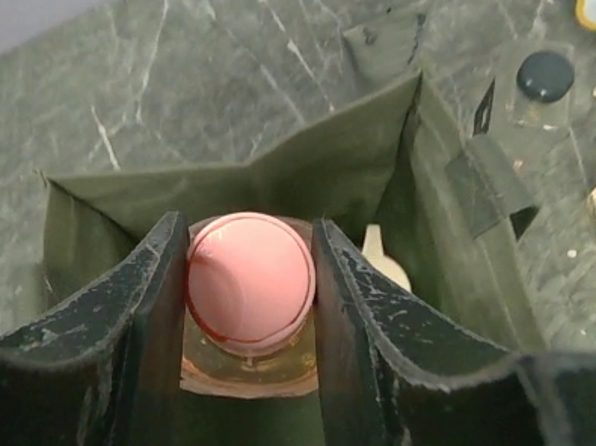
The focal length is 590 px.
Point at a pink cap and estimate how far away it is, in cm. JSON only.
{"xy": [249, 262], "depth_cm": 12.8}
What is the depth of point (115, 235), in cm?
35.4
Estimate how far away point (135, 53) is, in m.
0.656
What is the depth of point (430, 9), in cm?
63.0
